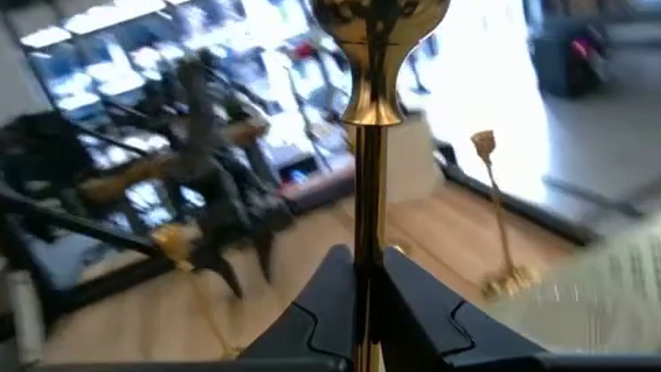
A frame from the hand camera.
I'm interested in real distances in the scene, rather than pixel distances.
The direct distance between the spot at 392,59 and the spot at 591,186 works out to 8.4 feet.
The real-world distance between the spot at 118,205 and the spot at 71,204 is approximately 0.6 feet.
Between the spot at 71,204 and the spot at 392,59, the nearer to the camera turns out to be the spot at 392,59.
Measured from the camera, the spot at 591,186 is 7.4 feet away.
Between the spot at 118,205 and the spot at 470,60, the greater distance from the camera belongs to the spot at 470,60.
From the look of it, the spot at 403,283 is 0.3 feet from the camera.
From the look of it, the spot at 125,32 is 11.3 feet from the camera.
